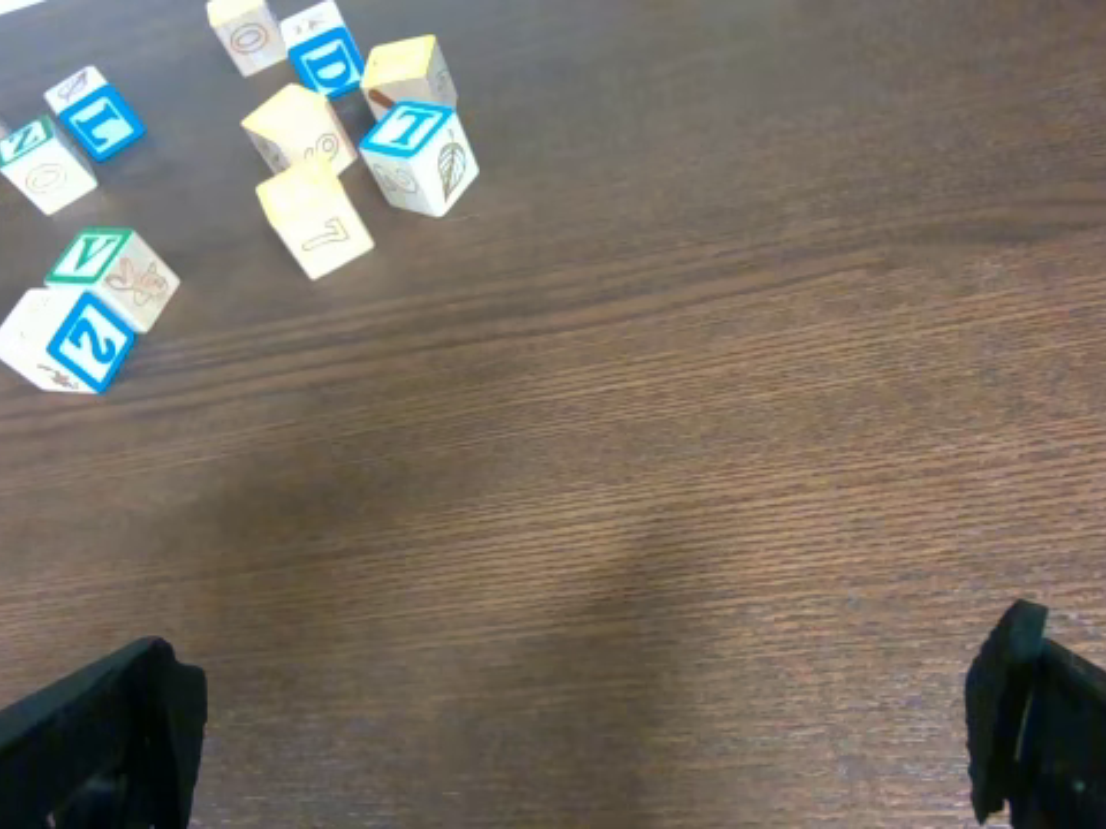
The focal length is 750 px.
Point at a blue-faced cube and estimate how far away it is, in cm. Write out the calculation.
Position in the image: (84, 100)
Opposite edges: (72, 132), (119, 95)
Size in pixels = sqrt((119 - 72)**2 + (132 - 95)**2) = 60 px
True size ~ 3.1 cm
Distance = focal length * true size / size in pixels = 750 * 3.1 / 60 = 38.8 cm
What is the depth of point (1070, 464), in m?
0.191
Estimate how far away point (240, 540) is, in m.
0.242
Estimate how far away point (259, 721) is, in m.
0.206
